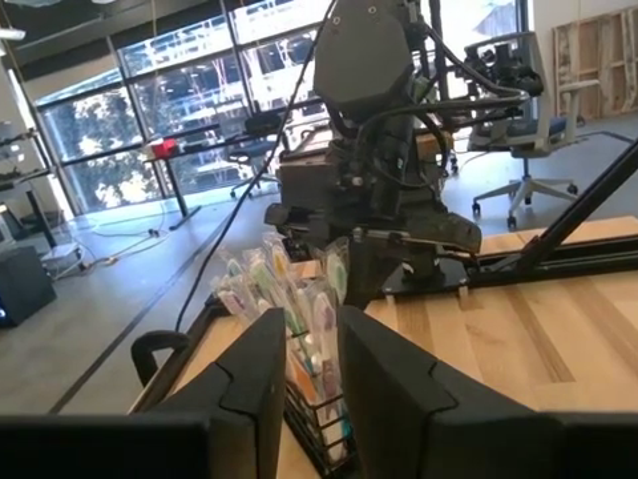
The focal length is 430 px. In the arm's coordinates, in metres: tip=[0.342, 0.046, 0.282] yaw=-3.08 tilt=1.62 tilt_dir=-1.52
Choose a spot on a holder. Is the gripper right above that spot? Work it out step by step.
Holder: pixel (311, 398)
Going straight down, the gripper lands: below the image
Error right in the image ~ -0.024 m
Error up in the image ~ 0.218 m
Image right, in the arm's axes = (cos(yaw), sin(yaw)) = (cos(-3.08), sin(-3.08)) = (-0.998, -0.062)
Image up, in the arm's axes = (-sin(yaw), cos(yaw)) = (0.062, -0.998)
Move = error right * image right + error up * image up = -0.024 * (-0.998, -0.062) + 0.218 * (0.062, -0.998) = (0.037, -0.216) m
Target = tip + move = (0.342, 0.046) + (0.037, -0.216) = (0.379, -0.170) m
Distance to move = sqrt(0.037**2 + (-0.216)**2) = 0.219 m
Lined up (within 0.02 m)? 0.219 >= 0.02, so no
